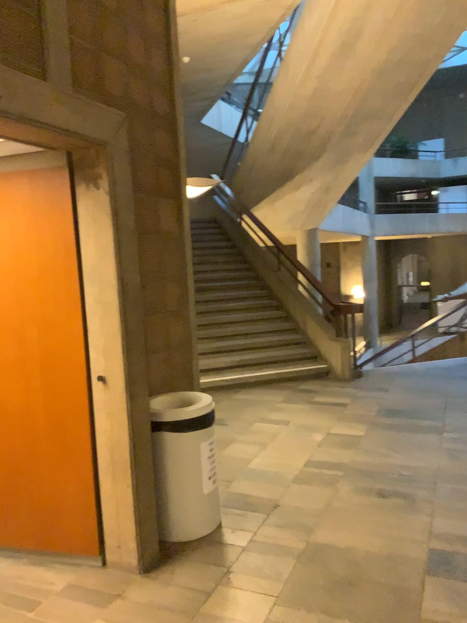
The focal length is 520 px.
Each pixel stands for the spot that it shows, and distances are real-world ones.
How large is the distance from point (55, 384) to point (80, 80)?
62.3 inches

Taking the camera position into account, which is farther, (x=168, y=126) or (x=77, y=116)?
(x=168, y=126)

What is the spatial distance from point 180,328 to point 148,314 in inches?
9.6

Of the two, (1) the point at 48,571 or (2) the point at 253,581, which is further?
(1) the point at 48,571

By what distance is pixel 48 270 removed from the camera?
258cm

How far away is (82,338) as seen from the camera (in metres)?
2.56

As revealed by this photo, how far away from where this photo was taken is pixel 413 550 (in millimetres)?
2635

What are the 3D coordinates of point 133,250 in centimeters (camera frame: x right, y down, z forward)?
(-49, -27, 258)

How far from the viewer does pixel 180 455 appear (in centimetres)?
286

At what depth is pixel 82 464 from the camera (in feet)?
8.66

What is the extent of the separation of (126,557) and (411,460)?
2.13 metres

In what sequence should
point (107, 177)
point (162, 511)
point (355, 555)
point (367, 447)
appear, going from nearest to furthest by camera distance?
point (107, 177)
point (355, 555)
point (162, 511)
point (367, 447)

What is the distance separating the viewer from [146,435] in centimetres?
262

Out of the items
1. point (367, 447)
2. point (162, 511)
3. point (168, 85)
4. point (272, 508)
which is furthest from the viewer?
point (367, 447)

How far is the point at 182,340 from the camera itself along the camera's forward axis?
12.0 feet

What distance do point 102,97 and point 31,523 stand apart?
92.1 inches

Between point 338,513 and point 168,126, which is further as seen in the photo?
point 168,126

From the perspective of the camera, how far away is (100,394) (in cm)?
258

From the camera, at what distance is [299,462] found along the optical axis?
12.5 feet

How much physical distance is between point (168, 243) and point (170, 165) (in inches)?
21.0

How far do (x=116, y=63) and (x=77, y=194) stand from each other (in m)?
1.07

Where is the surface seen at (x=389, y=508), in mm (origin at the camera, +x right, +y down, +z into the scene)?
(921, 1198, 3061)

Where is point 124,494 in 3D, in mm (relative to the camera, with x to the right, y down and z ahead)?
(-538, 939, 2582)
